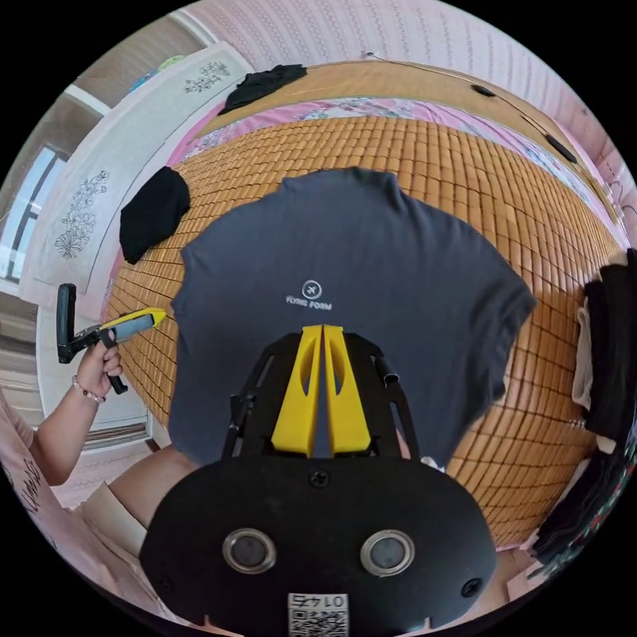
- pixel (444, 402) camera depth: 6.9 inches
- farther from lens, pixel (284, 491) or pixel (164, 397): pixel (164, 397)
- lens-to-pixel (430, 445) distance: 6.7 inches
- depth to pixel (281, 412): 2.6 inches
